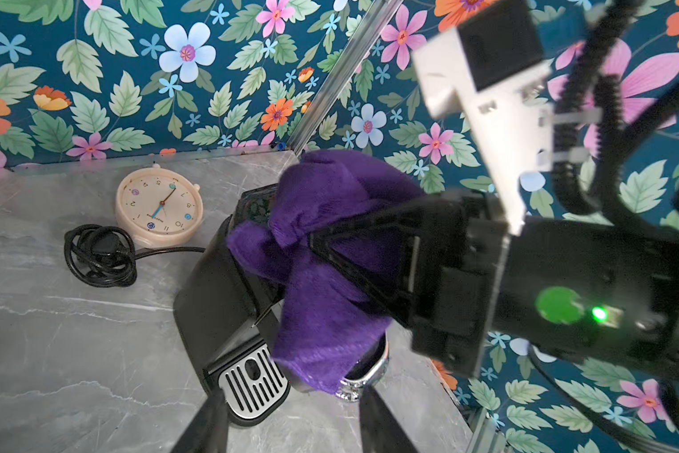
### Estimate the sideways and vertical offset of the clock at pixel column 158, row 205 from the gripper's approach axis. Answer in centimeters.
Aligning the claw with the clock at pixel column 158, row 205 in gripper coordinates takes 21.7 cm left and 8.7 cm down.

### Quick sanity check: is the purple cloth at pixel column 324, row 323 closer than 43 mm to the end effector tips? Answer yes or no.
No.

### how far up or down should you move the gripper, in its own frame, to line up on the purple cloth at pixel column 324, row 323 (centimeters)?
The TCP, moving up or down in gripper coordinates to center on the purple cloth at pixel column 324, row 323, needs to go 2.7 cm down.

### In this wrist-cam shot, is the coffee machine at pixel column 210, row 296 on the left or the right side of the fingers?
Left, as far as I can tell.

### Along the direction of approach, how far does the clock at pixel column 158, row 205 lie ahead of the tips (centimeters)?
Around 36.9 cm forward.

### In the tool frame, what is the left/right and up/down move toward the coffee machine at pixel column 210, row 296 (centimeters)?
Move the gripper 10.0 cm left and 12.4 cm down.

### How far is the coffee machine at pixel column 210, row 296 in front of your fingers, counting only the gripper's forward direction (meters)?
0.207 m along the approach axis.

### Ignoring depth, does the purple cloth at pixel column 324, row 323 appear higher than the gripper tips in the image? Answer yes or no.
Yes.

